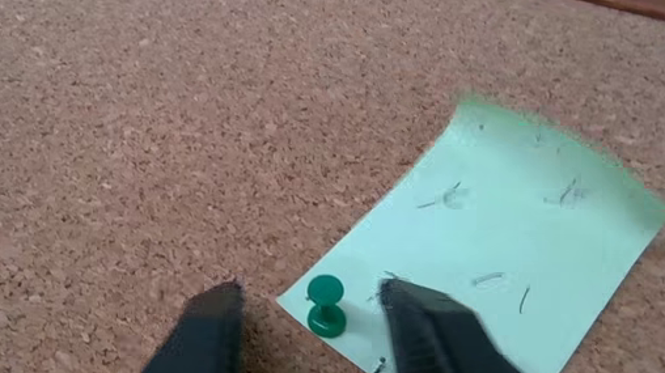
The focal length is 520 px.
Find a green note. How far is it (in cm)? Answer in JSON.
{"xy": [512, 219], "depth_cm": 11.6}
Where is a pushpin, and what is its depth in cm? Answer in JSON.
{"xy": [326, 317], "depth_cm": 10.2}
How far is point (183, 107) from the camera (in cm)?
14.7
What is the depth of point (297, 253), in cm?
11.5
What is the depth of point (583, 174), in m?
0.123
